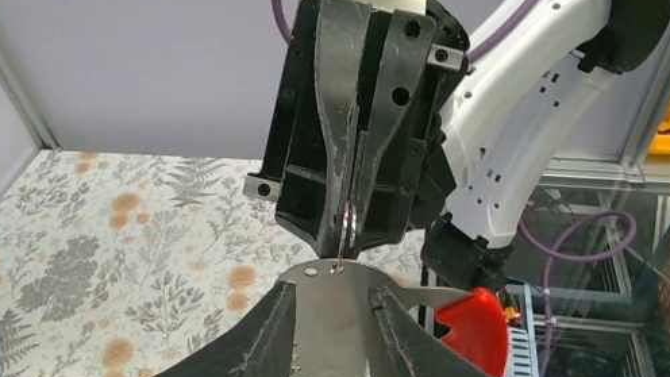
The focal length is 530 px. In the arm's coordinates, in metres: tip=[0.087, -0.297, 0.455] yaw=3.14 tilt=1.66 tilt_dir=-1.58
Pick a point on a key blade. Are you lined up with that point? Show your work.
Key blade: pixel (334, 370)
Spot straight below the gripper: (325, 311)
Offset right in the picture: about 0.002 m
Offset up in the picture: about -0.011 m
Picture right, in the arm's axes = (cos(yaw), sin(yaw)) = (cos(3.14), sin(3.14)) = (-1.000, 0.002)
Picture up, in the arm's axes = (-sin(yaw), cos(yaw)) = (-0.002, -1.000)
Move = offset right * picture right + offset up * picture up = 0.002 * (-1.000, 0.002) + (-0.011) * (-0.002, -1.000) = (-0.002, 0.011) m
Target = tip + move = (0.087, -0.297) + (-0.002, 0.011) = (0.085, -0.286) m
Distance to move = sqrt((-0.002)^2 + 0.011^2) = 0.011 m
Lined up (within 0.02 m)? 0.011 < 0.02, so yes
